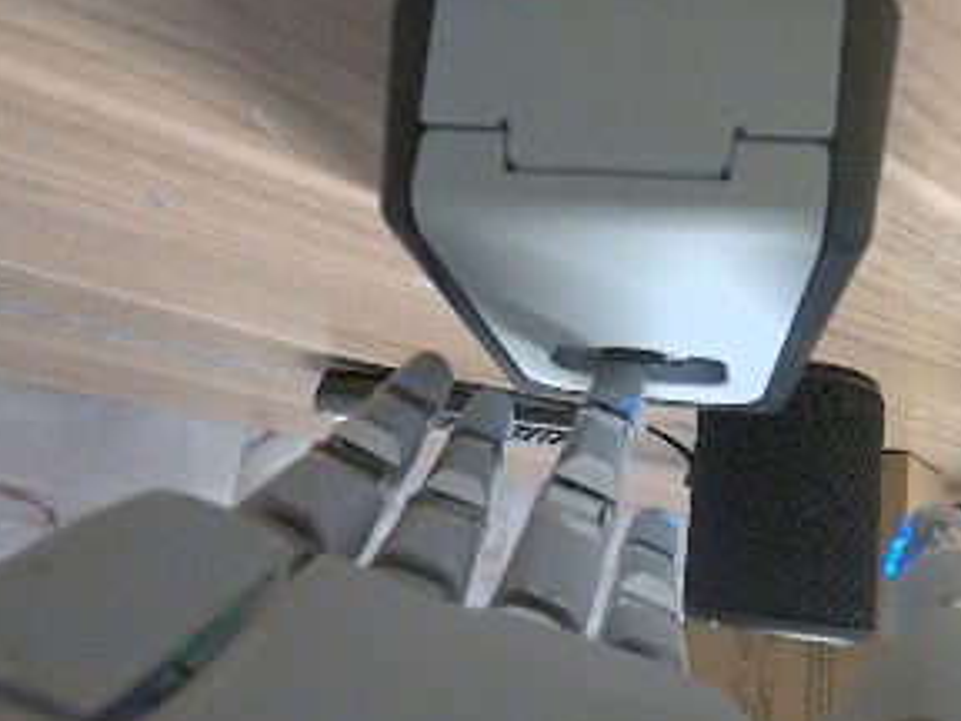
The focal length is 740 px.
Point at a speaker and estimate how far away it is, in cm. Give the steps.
Pixel: (785, 462)
Endpoints: (694, 493), (880, 506)
Span in the image = sqrt((880 - 694)**2 + (506 - 493)**2) = 186 px
Actual span ~ 7.5 cm
Depth = focal length * actual span / span in the image = 740 * 7.5 / 186 = 29.8 cm
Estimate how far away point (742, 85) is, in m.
0.12
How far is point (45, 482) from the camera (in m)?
0.59
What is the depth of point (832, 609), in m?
0.29
